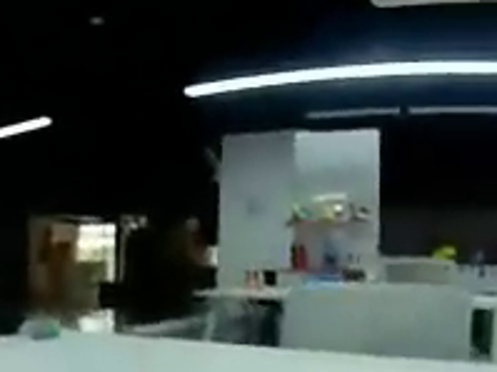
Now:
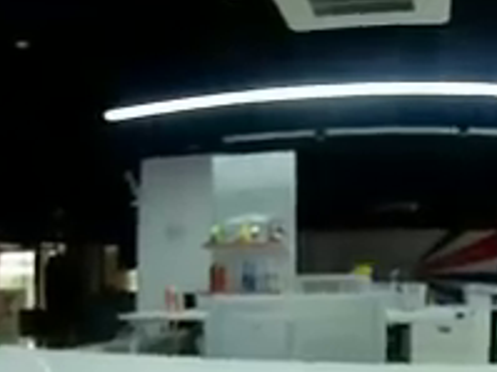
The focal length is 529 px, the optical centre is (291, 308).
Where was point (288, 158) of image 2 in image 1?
[372, 136]
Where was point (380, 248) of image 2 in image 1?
[465, 228]
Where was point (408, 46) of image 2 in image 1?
[492, 23]
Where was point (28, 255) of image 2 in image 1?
[109, 228]
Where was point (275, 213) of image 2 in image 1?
[359, 192]
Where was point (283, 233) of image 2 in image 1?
[366, 212]
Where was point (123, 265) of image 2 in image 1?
[204, 241]
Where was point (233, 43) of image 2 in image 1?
[314, 19]
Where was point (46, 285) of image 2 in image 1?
[126, 258]
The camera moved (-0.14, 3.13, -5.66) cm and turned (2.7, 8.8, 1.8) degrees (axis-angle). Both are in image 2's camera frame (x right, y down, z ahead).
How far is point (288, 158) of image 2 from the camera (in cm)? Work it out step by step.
Same point in image 1: (372, 136)
Lens distortion: too large to triangulate
Depth by eye ≈ 435.7 cm
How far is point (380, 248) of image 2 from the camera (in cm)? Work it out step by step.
Same point in image 1: (465, 228)
Lens distortion: too large to triangulate
Depth by eye ≈ 519.9 cm
